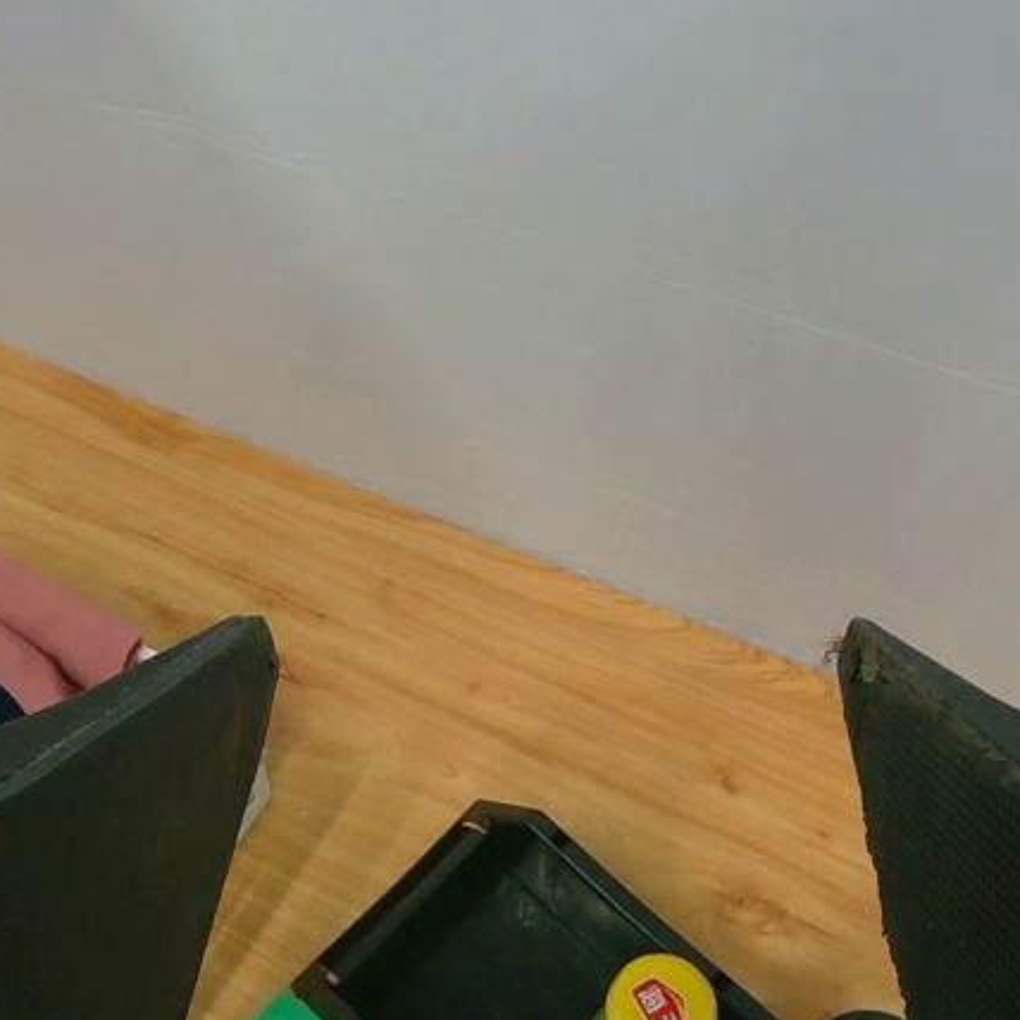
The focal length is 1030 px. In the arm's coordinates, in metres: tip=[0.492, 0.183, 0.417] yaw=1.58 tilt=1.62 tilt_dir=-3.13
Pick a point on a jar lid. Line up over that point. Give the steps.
Jar lid: at (661, 994)
Going straight down, the gripper lands: below the image
Gap right in the image ≈ 0.040 m
Gap up in the image ≈ 0.014 m
Image right, in the arm's axes = (cos(yaw), sin(yaw)) = (cos(1.58), sin(1.58)) = (-0.009, 1.000)
Image up, in the arm's axes = (-sin(yaw), cos(yaw)) = (-1.000, -0.009)
Move = gap right × image right + gap up × image up = 0.040 × (-0.009, 1.000) + 0.014 × (-1.000, -0.009) = (-0.014, 0.040) m
Goal = tip + move = (0.492, 0.183) + (-0.014, 0.040) = (0.478, 0.223) m
Length of the move = √((-0.014)² + 0.040²) = 0.042 m
Lined up to begin with (within 0.02 m)? 0.042 ≥ 0.02, so no
